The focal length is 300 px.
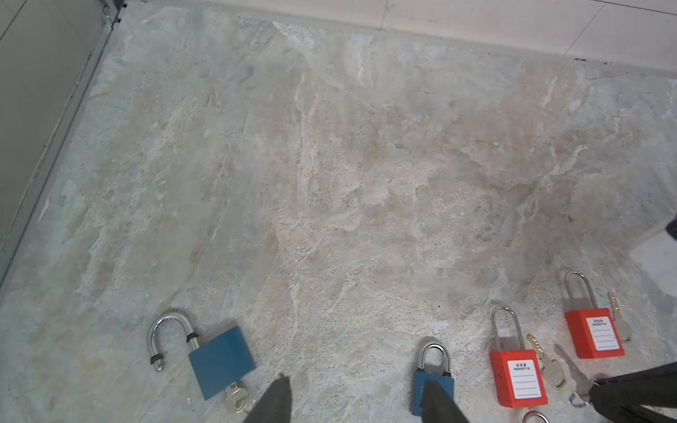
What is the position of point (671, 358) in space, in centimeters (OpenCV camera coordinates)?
(37.3, 15.3, 31.6)

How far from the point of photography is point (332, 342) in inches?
11.46

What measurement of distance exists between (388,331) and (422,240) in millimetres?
102

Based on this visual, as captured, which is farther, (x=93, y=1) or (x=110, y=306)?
(x=93, y=1)

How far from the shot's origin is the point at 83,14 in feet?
1.446

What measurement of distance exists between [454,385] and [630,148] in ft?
1.431

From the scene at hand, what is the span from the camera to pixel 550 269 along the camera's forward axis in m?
0.344

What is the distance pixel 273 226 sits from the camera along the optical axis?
33.2cm

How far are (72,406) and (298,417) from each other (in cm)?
18.3

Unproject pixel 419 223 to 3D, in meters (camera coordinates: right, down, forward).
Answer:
(0.095, 0.014, 0.351)

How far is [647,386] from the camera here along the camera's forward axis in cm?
16.1

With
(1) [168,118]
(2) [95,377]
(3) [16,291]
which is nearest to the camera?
(2) [95,377]

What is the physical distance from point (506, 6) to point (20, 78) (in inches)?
25.28

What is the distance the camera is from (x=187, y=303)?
294mm

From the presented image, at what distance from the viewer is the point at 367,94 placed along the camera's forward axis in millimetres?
422

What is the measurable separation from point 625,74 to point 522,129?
0.264 meters

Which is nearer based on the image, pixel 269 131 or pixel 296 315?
pixel 296 315

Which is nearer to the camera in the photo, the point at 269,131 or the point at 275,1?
the point at 269,131

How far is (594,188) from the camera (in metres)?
0.399

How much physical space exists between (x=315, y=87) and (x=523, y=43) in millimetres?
378

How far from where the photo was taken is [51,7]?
395mm

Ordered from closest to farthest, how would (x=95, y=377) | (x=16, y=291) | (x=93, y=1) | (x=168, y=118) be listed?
(x=95, y=377) < (x=16, y=291) < (x=168, y=118) < (x=93, y=1)

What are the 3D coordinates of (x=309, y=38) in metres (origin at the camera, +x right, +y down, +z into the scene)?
(-0.042, -0.237, 0.455)
